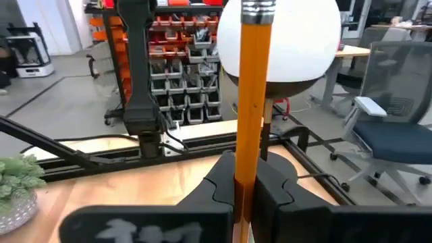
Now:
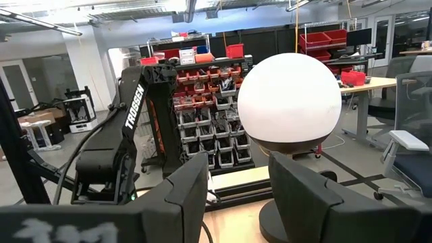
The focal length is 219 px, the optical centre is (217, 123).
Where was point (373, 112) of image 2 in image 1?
[340, 80]
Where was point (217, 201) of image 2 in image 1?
[185, 151]
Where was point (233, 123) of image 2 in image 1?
[205, 78]
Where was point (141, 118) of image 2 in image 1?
[104, 65]
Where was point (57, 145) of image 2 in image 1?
[3, 90]
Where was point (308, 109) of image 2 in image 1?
[303, 43]
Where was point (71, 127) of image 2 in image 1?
[18, 70]
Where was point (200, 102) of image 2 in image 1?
[172, 53]
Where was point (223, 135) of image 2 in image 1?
[194, 90]
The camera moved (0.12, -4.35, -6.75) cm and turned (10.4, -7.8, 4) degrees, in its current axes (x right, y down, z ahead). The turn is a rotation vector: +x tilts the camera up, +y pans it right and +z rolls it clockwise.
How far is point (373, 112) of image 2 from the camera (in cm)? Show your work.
In image 1: (340, 80)
Lens distortion: small
Corrected for the turn = (340, 80) rotated by (-10.4, 7.8, -4) degrees = (377, 108)
Disparity in x = 377 − 373 = 4 px, too small to triangulate
Depth by eye ≈ 262.4 cm
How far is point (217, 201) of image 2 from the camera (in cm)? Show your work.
In image 1: (185, 151)
Lens distortion: small
Corrected for the turn = (185, 151) rotated by (-10.4, 7.8, -4) degrees = (218, 194)
Disparity in y = 194 − 201 = -7 px, too small to triangulate
Depth by eye ≈ 62.3 cm
